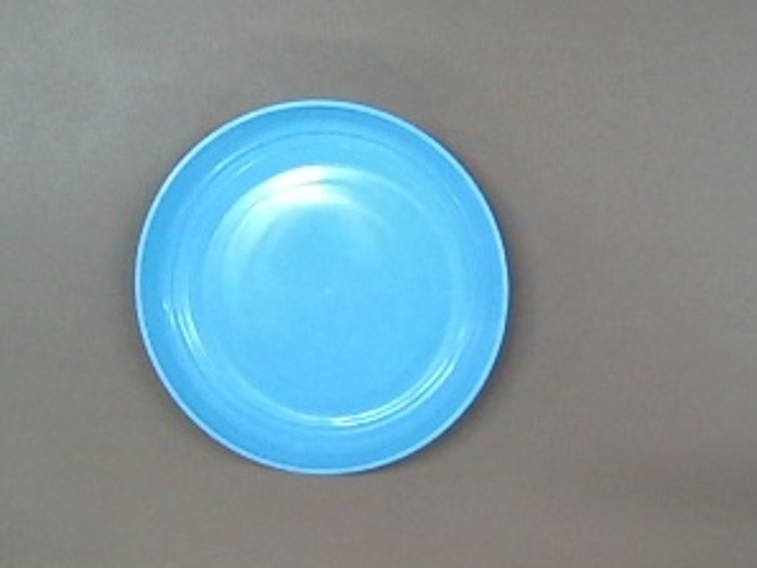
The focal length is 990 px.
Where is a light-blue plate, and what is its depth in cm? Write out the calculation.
Location: (322, 255)
Edge pixels: (136, 287), (508, 287)
Size in the image = 508 - 136 = 372 px
Actual size ~ 20.0 cm
Depth = focal length * actual size / size in the image = 990 * 20.0 / 372 = 53.2 cm
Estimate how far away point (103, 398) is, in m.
0.558
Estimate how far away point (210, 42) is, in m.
0.527
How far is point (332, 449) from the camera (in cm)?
55.2
